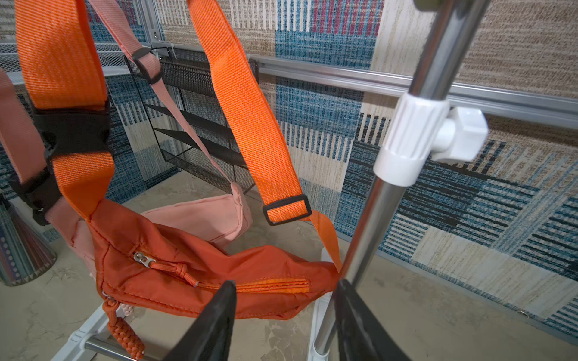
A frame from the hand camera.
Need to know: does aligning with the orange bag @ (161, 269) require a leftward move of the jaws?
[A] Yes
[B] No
[A] Yes
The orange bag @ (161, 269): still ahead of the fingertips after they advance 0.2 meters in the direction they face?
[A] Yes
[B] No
[B] No
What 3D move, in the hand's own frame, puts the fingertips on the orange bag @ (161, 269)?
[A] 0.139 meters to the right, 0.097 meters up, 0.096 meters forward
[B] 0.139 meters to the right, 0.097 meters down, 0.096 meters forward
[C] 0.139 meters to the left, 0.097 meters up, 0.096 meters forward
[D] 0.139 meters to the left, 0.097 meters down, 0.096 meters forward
[D] 0.139 meters to the left, 0.097 meters down, 0.096 meters forward
